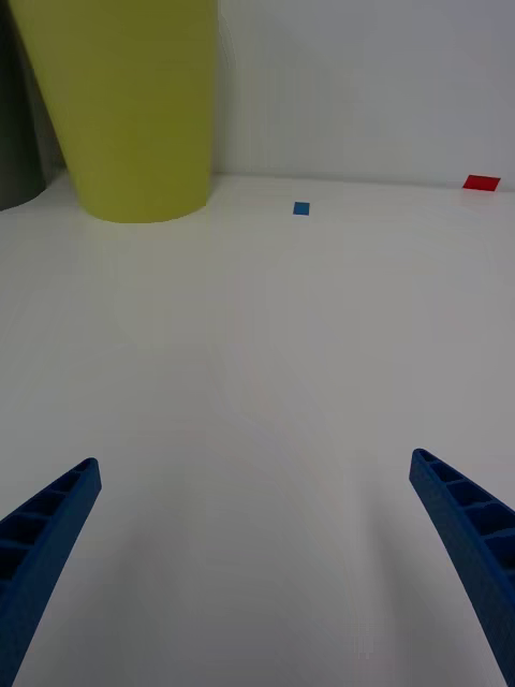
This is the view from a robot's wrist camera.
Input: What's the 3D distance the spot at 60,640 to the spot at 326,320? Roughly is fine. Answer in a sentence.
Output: A string stretched from the spot at 60,640 to the spot at 326,320 would measure 10 inches.
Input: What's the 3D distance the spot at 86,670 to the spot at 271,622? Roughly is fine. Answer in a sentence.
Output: A string stretched from the spot at 86,670 to the spot at 271,622 would measure 3 inches.
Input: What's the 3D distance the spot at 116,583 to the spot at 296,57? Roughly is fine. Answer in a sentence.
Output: A string stretched from the spot at 116,583 to the spot at 296,57 would measure 22 inches.
